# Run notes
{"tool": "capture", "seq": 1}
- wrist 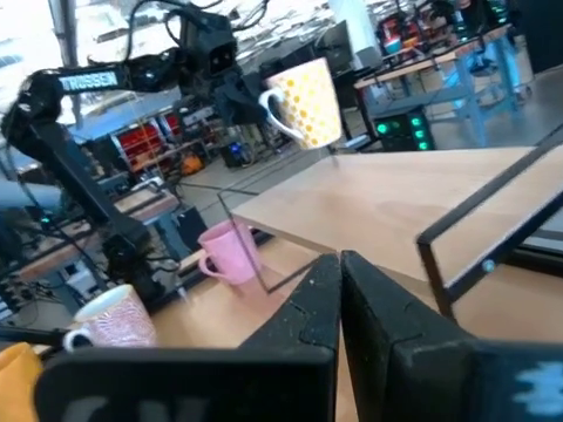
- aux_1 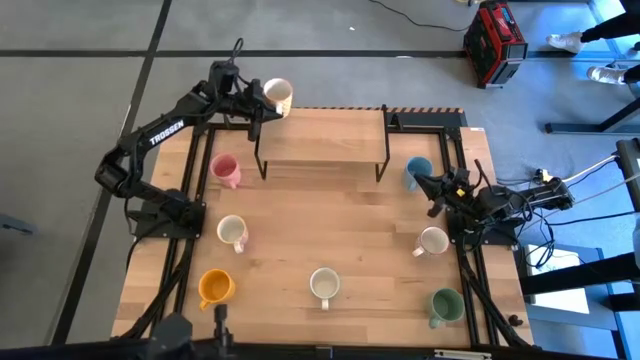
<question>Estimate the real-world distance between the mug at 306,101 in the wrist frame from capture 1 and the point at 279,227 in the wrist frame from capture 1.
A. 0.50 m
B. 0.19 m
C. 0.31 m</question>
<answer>B. 0.19 m</answer>
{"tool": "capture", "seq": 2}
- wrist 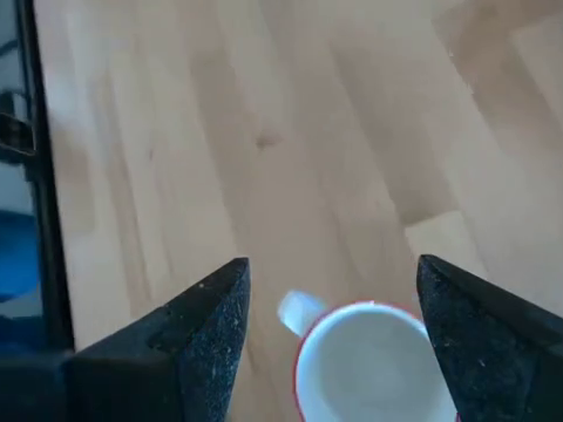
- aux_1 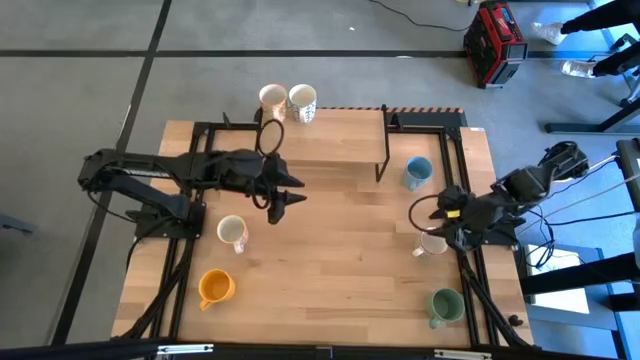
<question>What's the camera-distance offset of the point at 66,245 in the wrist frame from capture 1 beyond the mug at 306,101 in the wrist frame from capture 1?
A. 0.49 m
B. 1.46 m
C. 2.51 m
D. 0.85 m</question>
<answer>B. 1.46 m</answer>
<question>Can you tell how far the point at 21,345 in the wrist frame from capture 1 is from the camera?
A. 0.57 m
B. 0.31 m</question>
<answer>A. 0.57 m</answer>
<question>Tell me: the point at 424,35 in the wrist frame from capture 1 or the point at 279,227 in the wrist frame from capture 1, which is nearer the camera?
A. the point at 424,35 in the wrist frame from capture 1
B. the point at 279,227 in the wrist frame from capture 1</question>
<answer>B. the point at 279,227 in the wrist frame from capture 1</answer>
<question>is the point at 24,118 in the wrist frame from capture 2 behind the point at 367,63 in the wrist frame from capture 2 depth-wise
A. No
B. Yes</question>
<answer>B. Yes</answer>
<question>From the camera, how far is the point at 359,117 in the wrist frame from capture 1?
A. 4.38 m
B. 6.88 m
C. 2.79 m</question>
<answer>A. 4.38 m</answer>
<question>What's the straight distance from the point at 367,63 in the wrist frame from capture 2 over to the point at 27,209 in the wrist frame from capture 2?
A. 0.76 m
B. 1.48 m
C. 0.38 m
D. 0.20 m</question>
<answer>C. 0.38 m</answer>
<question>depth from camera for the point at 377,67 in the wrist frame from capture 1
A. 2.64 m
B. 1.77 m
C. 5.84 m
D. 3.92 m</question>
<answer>D. 3.92 m</answer>
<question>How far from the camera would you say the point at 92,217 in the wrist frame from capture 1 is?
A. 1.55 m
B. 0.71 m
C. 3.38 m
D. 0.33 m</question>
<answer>B. 0.71 m</answer>
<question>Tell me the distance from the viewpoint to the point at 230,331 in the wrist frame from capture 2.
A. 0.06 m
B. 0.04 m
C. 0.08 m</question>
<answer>C. 0.08 m</answer>
